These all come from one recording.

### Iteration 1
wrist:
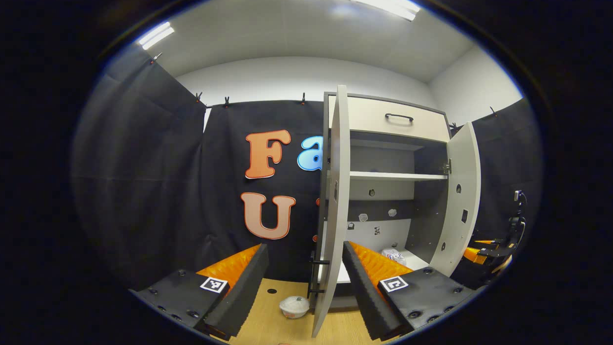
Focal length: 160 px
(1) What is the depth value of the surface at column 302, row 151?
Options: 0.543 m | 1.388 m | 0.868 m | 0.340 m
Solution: 0.868 m
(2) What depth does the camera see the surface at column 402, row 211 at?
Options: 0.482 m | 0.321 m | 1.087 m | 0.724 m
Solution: 0.724 m

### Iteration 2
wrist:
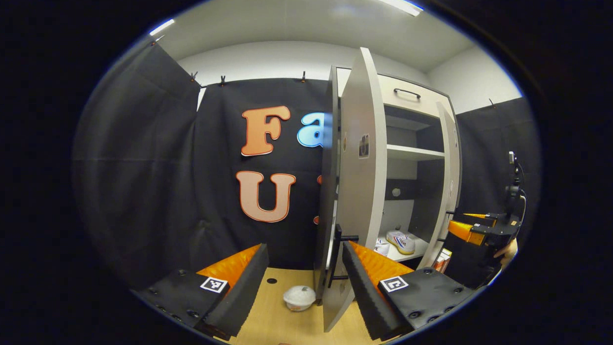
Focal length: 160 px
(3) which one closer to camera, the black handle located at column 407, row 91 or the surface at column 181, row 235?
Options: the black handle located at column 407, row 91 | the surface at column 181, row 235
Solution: the black handle located at column 407, row 91
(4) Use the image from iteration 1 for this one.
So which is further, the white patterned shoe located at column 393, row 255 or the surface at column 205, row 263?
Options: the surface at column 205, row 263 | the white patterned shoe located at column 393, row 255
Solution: the surface at column 205, row 263
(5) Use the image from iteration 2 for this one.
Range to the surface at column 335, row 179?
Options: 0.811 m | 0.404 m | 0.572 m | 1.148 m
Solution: 0.404 m
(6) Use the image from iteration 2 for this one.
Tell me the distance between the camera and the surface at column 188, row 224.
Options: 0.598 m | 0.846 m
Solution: 0.598 m
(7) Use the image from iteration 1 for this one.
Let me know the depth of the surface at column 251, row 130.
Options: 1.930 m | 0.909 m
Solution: 0.909 m
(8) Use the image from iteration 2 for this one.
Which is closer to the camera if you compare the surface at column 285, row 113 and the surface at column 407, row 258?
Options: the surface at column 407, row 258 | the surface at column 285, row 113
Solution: the surface at column 407, row 258
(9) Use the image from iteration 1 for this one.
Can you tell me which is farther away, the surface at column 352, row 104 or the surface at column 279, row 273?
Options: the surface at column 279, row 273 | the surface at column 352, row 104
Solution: the surface at column 279, row 273
